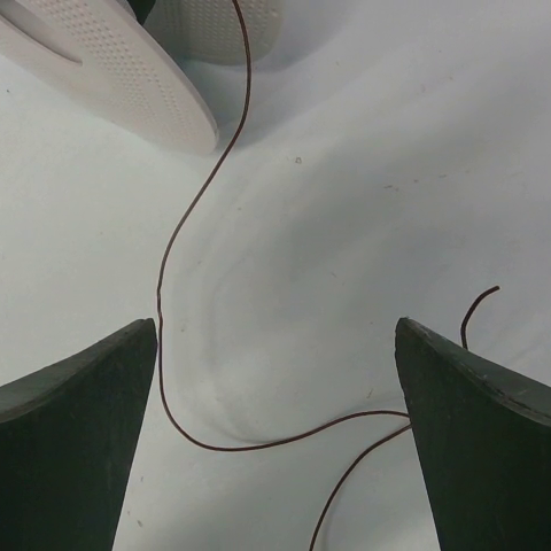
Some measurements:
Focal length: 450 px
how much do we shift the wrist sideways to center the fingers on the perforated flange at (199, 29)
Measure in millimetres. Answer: Left 51 mm
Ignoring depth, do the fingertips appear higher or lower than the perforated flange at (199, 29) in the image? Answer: Lower
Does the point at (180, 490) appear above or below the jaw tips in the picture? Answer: Below
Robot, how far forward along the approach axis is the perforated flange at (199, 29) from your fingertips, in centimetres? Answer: 23.5 cm
